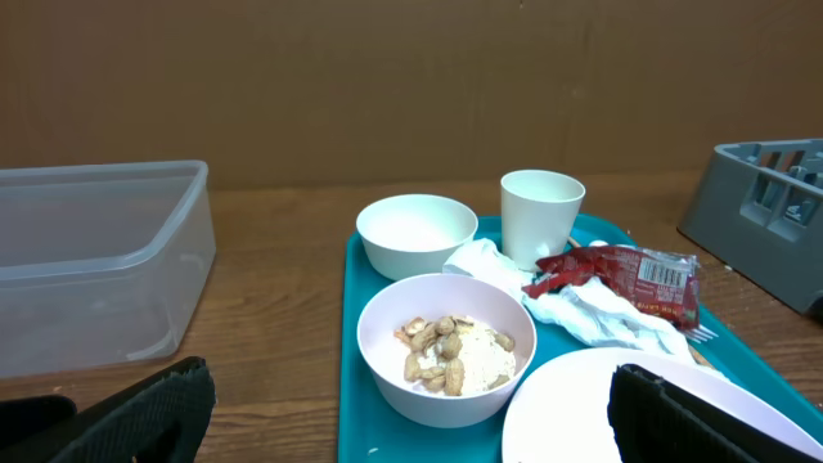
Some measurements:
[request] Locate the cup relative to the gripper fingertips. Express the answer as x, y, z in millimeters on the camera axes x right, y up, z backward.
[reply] (144, 78, -322)
